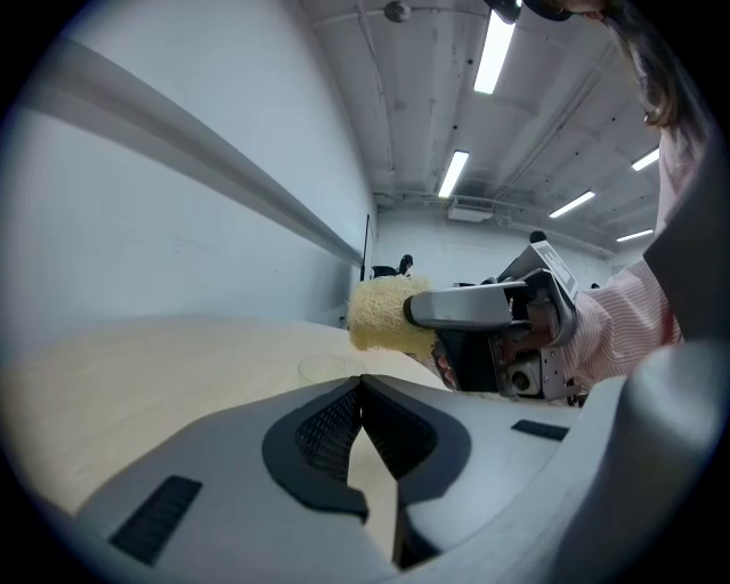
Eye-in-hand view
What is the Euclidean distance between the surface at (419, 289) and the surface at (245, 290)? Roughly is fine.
about 1042 mm
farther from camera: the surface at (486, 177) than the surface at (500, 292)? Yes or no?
yes
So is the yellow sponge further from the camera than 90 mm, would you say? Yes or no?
yes
